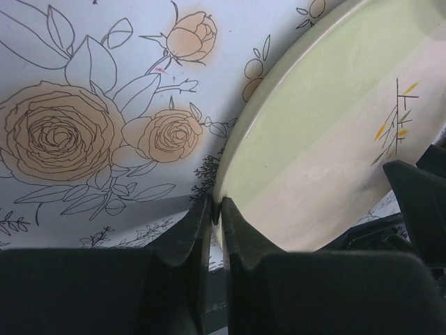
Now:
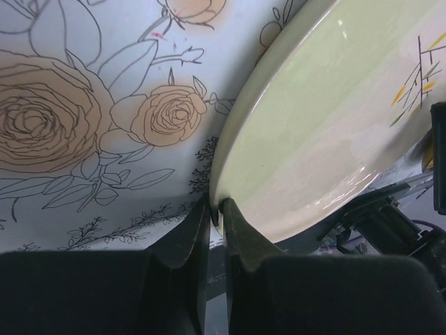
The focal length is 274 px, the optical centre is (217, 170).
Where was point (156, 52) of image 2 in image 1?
[159, 83]
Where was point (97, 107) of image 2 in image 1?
[111, 126]
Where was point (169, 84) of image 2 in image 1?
[170, 108]
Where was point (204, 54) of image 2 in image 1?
[198, 84]
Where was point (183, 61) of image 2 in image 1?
[181, 90]
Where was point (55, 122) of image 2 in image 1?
[77, 137]
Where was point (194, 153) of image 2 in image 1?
[192, 170]
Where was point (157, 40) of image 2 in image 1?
[160, 74]
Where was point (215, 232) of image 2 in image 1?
[216, 251]
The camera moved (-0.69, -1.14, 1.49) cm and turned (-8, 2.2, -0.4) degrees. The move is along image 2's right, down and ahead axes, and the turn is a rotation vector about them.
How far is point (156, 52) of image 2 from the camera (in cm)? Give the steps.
Same point in image 1: (159, 83)
Lens distortion: small
Corrected for the turn = (159, 83) rotated by (8, -2.2, 0.4) degrees = (145, 37)
Shift in y = 37 - 52 = -15 px
Pixels from centre = 37 - 170 = -133 px
Depth = (focal length · move down - pixels from centre · move ahead) / shift = (274 · (-1.14) - (-133) · 1.49) / (-15) = (-312.36 - (-198.17)) / (-15) = -114.19 / (-15) = 7.6 cm
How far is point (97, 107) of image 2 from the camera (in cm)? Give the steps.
Same point in image 1: (111, 126)
Lens distortion: small
Corrected for the turn = (111, 126) rotated by (8, -2.2, 0.4) degrees = (95, 84)
Shift in y = 84 - 107 = -23 px
Pixels from centre = 84 - 170 = -86 px
Depth = (focal length · move down - pixels from centre · move ahead) / shift = (274 · (-1.14) - (-86) · 1.49) / (-23) = (-312.36 - (-128.14)) / (-23) = -184.22 / (-23) = 8.0 cm
